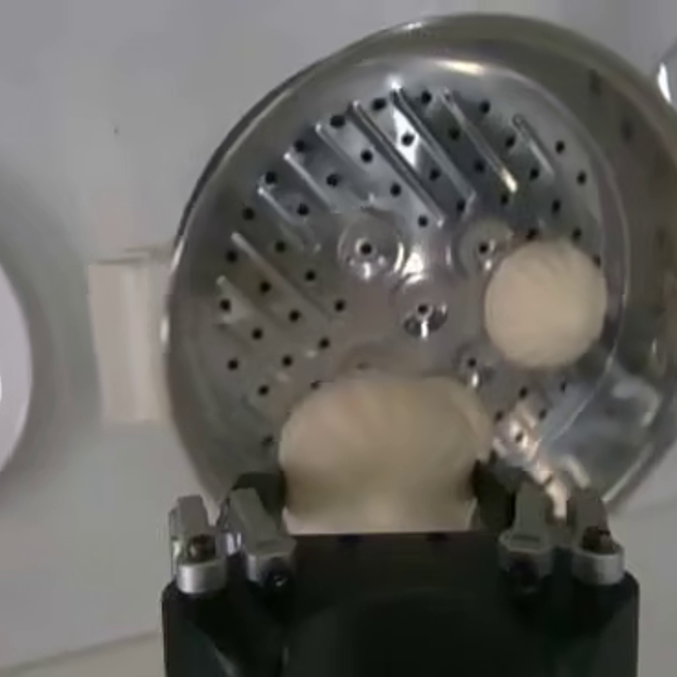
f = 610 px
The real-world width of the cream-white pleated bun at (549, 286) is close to 2.7 inches.
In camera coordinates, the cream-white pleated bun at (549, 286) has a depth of 13.4 inches.
